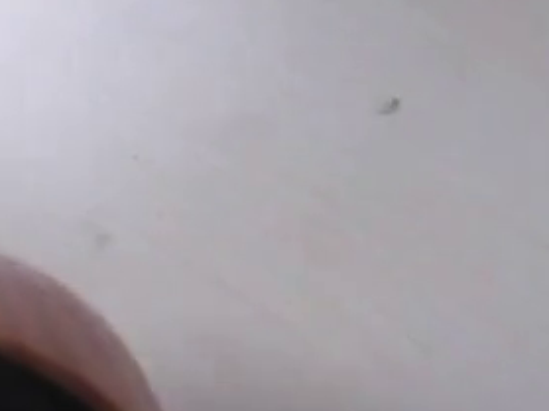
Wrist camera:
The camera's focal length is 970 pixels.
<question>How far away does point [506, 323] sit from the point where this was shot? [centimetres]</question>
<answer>Around 19.1 cm.</answer>
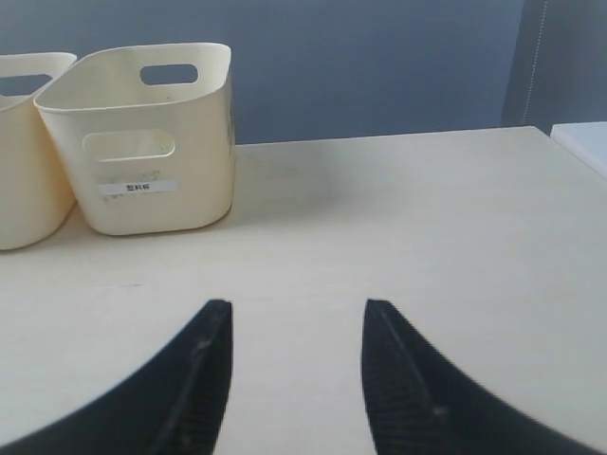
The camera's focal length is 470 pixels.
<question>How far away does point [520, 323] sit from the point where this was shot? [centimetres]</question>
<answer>Around 35.7 cm.</answer>
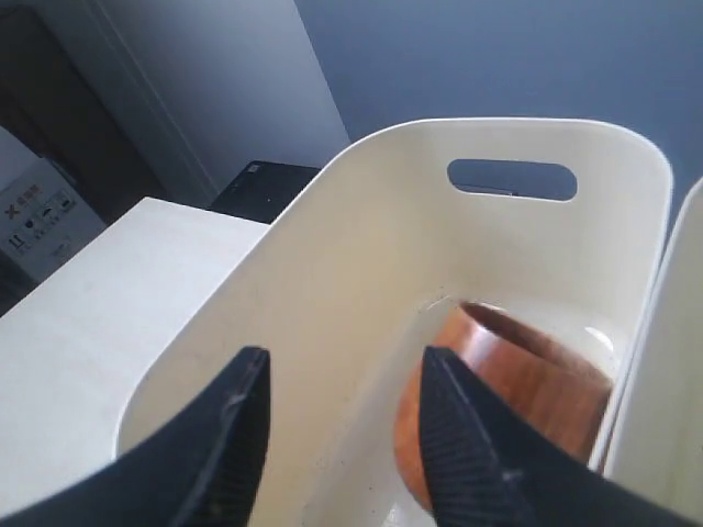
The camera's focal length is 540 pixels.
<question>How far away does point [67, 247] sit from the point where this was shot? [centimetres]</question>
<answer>Around 135.6 cm.</answer>
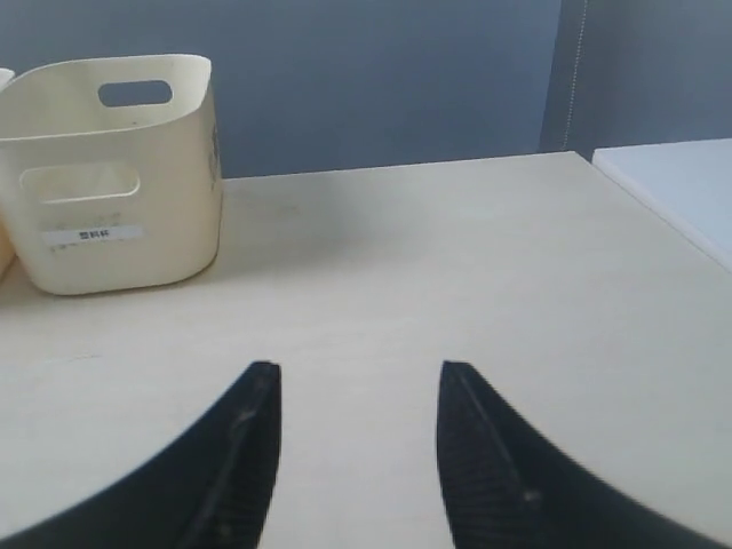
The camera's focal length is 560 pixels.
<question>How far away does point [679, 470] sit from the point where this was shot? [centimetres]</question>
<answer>Around 31.4 cm.</answer>
